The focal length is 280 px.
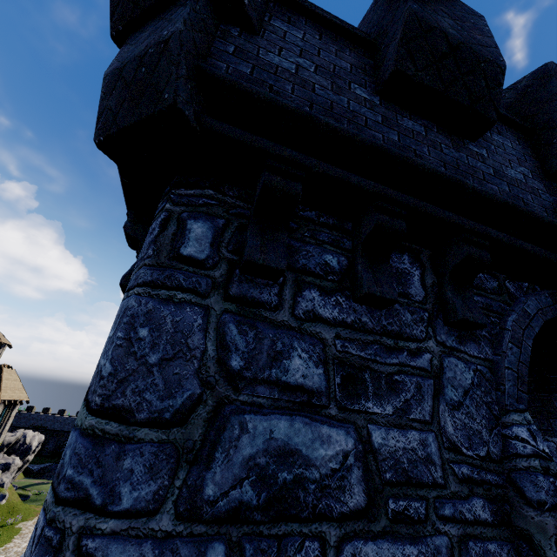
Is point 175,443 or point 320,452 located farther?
point 320,452

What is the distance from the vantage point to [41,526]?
1452 millimetres

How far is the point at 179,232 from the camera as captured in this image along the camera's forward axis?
83.9 inches

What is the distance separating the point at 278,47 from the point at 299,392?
3027 mm

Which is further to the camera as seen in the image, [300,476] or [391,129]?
[391,129]

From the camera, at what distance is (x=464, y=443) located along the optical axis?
7.29 feet

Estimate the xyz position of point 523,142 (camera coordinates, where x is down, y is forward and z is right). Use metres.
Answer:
(-1.84, 3.76, 3.31)

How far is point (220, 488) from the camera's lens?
1570 millimetres

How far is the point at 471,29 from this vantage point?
3133 mm

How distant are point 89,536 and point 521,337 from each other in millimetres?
3748

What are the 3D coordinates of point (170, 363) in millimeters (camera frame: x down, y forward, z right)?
(526, 1726, -671)

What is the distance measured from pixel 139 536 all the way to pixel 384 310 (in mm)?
2194

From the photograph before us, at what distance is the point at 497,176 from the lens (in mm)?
3121

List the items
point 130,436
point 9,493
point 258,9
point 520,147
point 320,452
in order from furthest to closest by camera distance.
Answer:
1. point 9,493
2. point 520,147
3. point 258,9
4. point 320,452
5. point 130,436

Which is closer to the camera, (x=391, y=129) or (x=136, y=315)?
(x=136, y=315)

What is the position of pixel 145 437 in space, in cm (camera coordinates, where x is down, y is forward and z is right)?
(88, 154, -74)

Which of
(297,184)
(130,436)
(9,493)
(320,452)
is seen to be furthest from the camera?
(9,493)

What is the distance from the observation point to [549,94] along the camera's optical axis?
376 cm

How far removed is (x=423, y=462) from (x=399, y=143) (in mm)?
2732

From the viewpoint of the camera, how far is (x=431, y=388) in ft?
7.60

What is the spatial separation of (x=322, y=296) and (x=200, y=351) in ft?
3.44

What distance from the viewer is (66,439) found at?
5712 centimetres

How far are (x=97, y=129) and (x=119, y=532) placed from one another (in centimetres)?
265
